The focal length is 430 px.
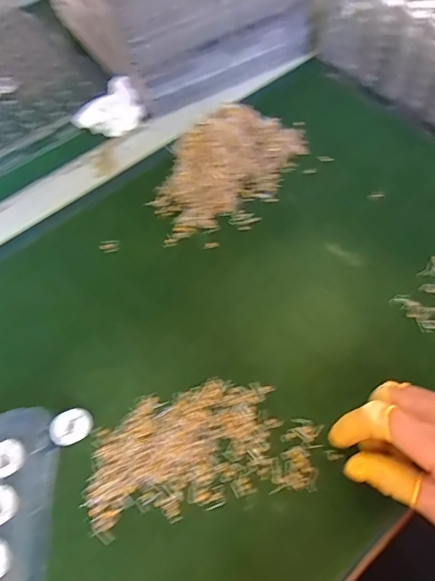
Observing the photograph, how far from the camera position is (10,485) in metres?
0.294

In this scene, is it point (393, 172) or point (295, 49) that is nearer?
point (393, 172)

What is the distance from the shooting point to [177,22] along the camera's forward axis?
1.398 feet

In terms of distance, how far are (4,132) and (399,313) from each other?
0.484 metres

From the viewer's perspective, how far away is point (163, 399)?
1.076ft

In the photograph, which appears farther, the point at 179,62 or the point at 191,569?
the point at 179,62

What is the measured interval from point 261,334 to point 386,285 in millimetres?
119

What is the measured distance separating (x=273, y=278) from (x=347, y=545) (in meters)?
0.206

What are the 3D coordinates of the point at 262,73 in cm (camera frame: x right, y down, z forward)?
(5.4, -26.0, 51.3)

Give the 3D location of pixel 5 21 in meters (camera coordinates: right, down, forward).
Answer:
(-0.329, -0.418, 0.662)

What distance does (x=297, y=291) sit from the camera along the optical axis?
369 mm

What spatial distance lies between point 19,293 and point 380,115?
1.362 feet

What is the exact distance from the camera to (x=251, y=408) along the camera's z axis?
319 millimetres

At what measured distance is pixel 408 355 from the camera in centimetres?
33.6

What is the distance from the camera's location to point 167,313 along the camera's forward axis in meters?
0.366

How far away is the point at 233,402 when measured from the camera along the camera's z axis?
0.321 meters

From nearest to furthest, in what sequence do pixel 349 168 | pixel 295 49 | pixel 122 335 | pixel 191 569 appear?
pixel 191 569 < pixel 122 335 < pixel 349 168 < pixel 295 49

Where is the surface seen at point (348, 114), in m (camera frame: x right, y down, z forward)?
(0.146, -0.197, 0.477)

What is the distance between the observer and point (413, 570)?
0.359 meters

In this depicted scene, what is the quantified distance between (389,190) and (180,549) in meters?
0.368

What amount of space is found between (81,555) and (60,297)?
0.199 m

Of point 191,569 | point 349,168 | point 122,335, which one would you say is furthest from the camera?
point 349,168
